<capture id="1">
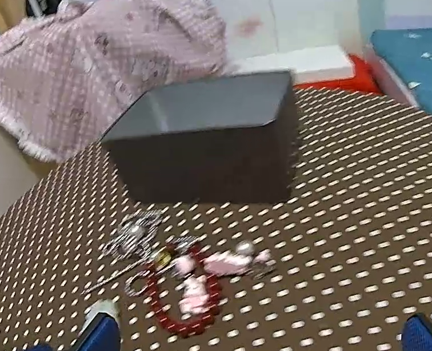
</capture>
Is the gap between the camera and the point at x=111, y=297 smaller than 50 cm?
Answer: yes
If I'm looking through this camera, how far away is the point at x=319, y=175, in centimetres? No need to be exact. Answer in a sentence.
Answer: I'd estimate 27 cm.
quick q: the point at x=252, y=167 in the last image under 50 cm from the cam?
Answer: yes
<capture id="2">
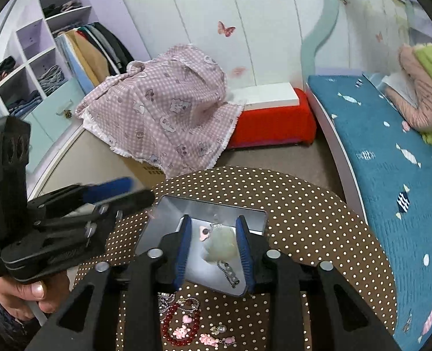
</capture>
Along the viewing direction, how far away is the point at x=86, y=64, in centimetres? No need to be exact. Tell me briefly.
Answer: Around 71 cm.
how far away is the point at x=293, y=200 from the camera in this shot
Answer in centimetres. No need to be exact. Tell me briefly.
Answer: About 25 cm from the camera.
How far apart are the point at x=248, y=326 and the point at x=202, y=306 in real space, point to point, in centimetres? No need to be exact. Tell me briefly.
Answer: 7 cm or so.
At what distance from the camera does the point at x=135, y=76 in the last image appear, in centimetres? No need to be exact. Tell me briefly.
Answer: Depth: 76 cm.
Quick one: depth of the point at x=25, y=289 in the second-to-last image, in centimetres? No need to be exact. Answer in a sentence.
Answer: Its depth is about 26 cm.
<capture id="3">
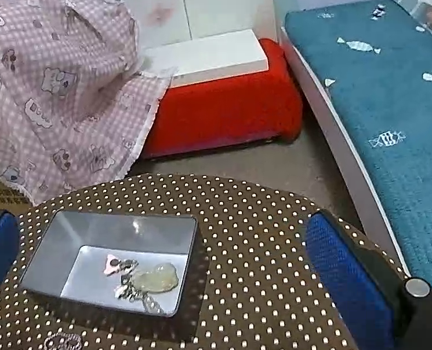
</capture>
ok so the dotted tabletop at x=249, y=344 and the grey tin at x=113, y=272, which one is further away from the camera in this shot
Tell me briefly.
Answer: The grey tin.
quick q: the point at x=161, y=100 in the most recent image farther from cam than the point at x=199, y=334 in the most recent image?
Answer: yes
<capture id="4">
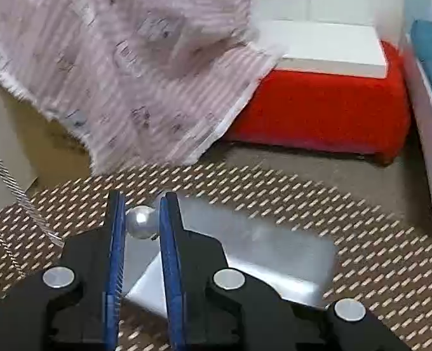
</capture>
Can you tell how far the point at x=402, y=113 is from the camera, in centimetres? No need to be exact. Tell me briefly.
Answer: About 118 cm from the camera.
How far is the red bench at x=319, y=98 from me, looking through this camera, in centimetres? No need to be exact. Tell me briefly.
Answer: Roughly 121 cm.
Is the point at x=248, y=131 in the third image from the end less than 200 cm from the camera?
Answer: yes
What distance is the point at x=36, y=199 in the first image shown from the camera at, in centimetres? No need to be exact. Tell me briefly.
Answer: Roughly 38 cm from the viewpoint.
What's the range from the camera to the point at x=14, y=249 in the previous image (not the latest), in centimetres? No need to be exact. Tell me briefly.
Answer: Depth: 10 cm.
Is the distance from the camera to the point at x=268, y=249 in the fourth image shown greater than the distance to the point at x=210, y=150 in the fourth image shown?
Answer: no
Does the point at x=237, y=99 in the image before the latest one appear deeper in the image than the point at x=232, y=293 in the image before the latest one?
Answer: yes
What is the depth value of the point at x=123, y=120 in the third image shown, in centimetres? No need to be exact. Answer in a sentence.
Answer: The camera is 123 cm from the point at x=123, y=120 in the third image shown.
